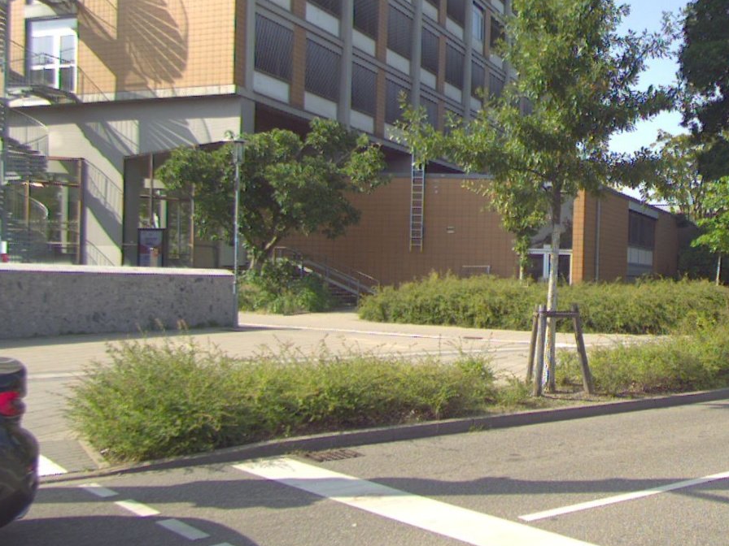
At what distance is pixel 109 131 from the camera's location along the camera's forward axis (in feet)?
112

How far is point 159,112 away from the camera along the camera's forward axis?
32.7 m

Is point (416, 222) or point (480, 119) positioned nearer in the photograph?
point (480, 119)

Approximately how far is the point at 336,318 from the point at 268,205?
22.1 ft

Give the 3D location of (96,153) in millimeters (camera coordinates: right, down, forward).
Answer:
(-10230, -4512, 34278)

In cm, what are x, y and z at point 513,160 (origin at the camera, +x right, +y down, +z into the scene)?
(196, -143, 1046)

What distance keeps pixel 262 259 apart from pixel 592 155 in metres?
21.5

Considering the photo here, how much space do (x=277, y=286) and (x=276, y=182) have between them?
432 centimetres

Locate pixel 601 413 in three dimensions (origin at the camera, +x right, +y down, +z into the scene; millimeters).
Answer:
(2848, 1650, 9416)

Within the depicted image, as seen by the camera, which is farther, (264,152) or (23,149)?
(23,149)

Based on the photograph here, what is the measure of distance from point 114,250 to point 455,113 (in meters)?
26.0

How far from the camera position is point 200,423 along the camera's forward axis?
7450 millimetres

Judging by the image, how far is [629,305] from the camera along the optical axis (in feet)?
69.8

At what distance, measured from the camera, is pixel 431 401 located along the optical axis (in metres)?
9.03

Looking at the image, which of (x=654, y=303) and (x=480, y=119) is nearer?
(x=480, y=119)

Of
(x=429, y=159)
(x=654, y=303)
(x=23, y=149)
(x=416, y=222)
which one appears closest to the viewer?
(x=429, y=159)

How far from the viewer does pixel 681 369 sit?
1116cm

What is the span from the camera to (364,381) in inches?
333

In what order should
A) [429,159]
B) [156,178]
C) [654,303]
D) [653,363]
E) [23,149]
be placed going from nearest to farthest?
[429,159]
[653,363]
[654,303]
[156,178]
[23,149]

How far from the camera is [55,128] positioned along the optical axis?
116 feet

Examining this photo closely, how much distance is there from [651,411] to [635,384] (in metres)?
1.39

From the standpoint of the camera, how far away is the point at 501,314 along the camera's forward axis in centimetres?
2251

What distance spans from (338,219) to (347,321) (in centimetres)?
625
